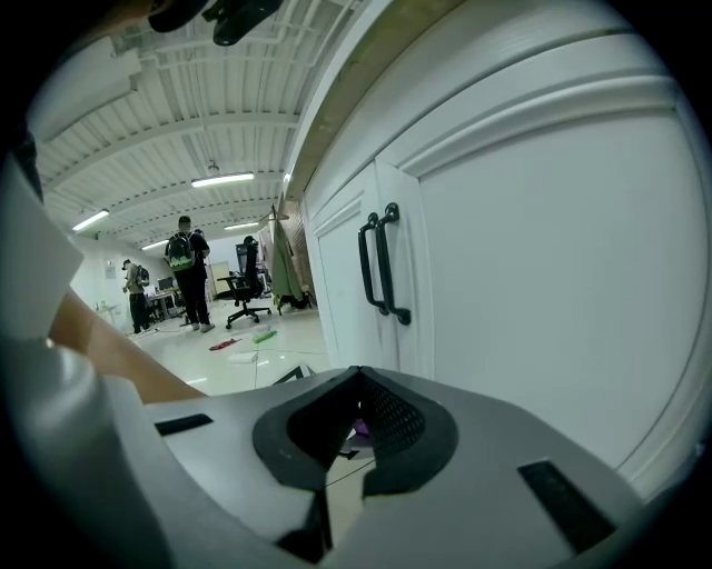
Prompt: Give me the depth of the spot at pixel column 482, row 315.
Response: 10.7 cm

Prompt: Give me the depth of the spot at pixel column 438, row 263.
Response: 13.1 cm

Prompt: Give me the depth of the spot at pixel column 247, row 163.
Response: 250.8 cm

